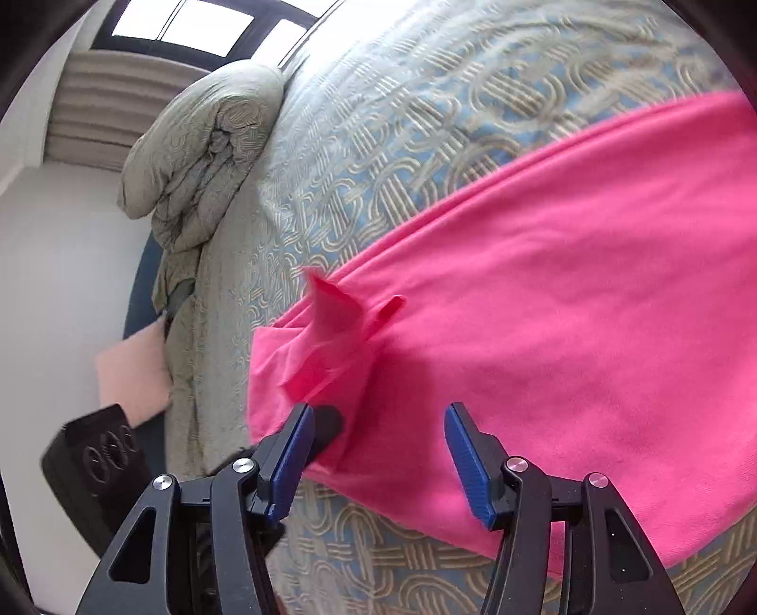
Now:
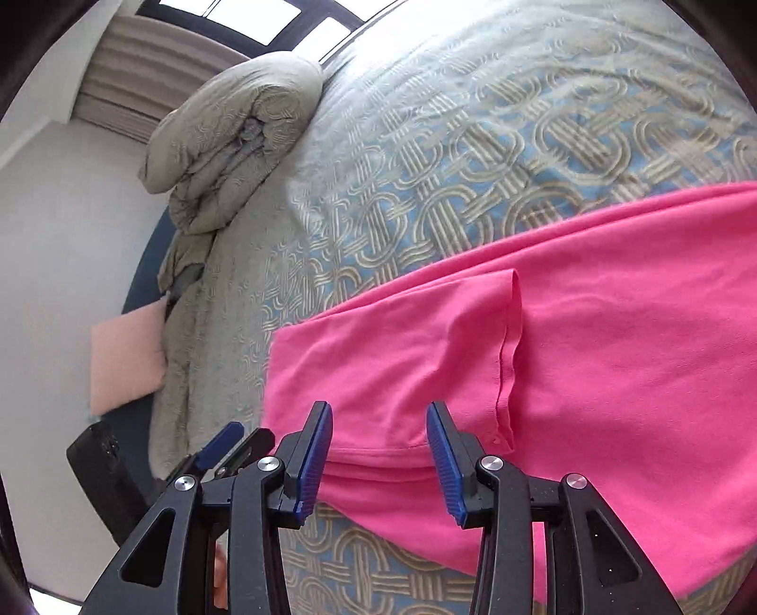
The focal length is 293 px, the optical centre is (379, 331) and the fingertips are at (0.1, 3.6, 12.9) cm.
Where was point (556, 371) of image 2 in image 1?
[508, 315]
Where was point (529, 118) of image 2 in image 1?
[465, 82]
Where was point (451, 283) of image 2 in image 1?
[401, 249]
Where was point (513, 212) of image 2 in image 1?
[454, 173]
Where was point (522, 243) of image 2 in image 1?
[461, 198]
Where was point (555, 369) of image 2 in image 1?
[506, 313]
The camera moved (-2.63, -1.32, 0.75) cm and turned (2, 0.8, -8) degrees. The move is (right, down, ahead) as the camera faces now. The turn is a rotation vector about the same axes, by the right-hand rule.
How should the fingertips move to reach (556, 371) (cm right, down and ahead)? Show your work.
In image 1: (508, 315)
Lens distortion: too large to triangulate
Depth by eye ≈ 11.9 cm
Right of the camera ≈ 8.3 cm
Down from the camera ≈ 1.9 cm
From the fingertips = (right, down, depth) − fingertips = (8.3, 1.9, 11.9) − (0.1, 3.6, 12.9) = (8.2, -1.7, -1.0) cm
Would the fingertips close on that exact spot? no
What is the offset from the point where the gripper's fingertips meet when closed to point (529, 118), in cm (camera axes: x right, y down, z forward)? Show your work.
In image 1: (465, 82)
Lens distortion: too large to triangulate
Depth by eye ≈ 16.2 cm
Right of the camera ≈ 11.8 cm
Down from the camera ≈ -16.8 cm
From the fingertips = (right, down, depth) − fingertips = (11.8, -16.8, 16.2) − (0.1, 3.6, 12.9) = (11.7, -20.4, 3.3) cm
Would the fingertips close on that exact spot? no
